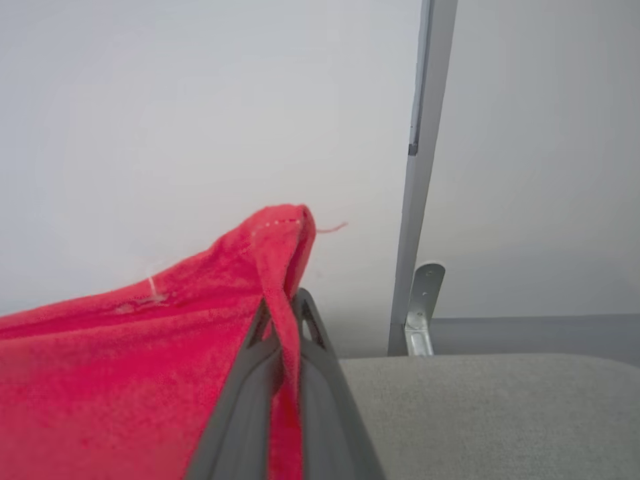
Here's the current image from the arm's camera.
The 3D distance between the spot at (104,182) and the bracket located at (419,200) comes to 13.8 in.
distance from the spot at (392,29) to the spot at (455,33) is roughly 2.0 in
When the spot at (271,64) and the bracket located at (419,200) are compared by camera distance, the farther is the bracket located at (419,200).
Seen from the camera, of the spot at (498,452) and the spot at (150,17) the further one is the spot at (150,17).
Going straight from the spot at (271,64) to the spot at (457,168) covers 8.4 in.
